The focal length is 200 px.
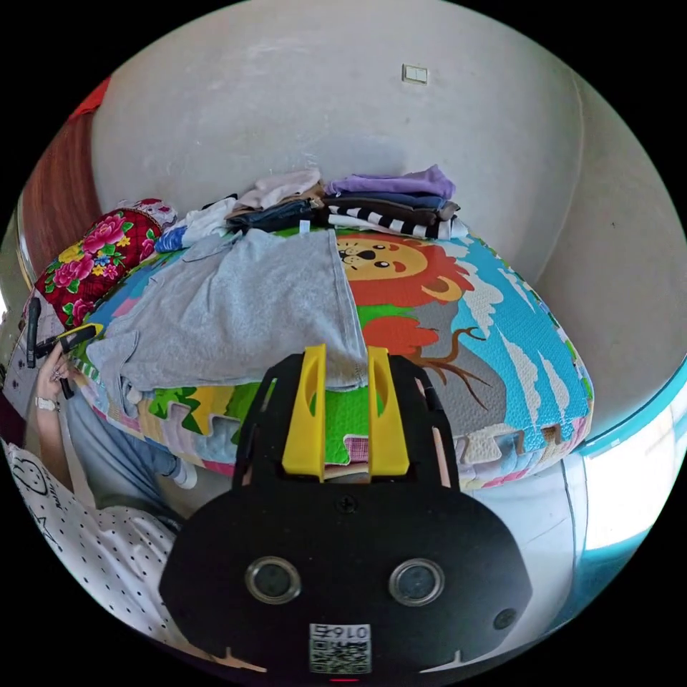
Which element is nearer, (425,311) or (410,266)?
(425,311)

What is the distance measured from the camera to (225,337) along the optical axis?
0.286 m

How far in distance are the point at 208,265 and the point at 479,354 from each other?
0.662 m

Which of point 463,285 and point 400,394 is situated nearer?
point 400,394

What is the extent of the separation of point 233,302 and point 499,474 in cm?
50.3

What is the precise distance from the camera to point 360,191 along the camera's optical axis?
52.1cm

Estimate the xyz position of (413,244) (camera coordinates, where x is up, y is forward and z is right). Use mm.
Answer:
(290, 495, 188)

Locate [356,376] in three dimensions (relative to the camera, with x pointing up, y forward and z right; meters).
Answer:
(-0.031, 0.231, 0.012)

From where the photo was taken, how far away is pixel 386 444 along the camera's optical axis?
66 millimetres

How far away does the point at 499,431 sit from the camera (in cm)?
18.0

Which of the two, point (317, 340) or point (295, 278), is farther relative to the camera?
point (295, 278)

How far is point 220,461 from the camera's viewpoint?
225mm

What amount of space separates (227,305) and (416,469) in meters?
0.393

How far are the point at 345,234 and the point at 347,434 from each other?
1.868 feet

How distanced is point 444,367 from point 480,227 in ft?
3.308

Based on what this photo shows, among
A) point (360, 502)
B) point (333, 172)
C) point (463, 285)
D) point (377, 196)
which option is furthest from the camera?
point (333, 172)

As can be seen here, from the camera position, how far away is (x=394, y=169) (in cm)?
69.7

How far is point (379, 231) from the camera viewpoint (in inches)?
22.52

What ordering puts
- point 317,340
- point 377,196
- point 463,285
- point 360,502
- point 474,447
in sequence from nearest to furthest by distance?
point 360,502
point 474,447
point 317,340
point 463,285
point 377,196

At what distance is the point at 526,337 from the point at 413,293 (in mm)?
219

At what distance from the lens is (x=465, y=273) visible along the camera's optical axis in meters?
0.392

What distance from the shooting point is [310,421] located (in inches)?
2.87

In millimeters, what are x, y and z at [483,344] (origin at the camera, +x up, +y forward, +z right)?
(8, 257, 203)
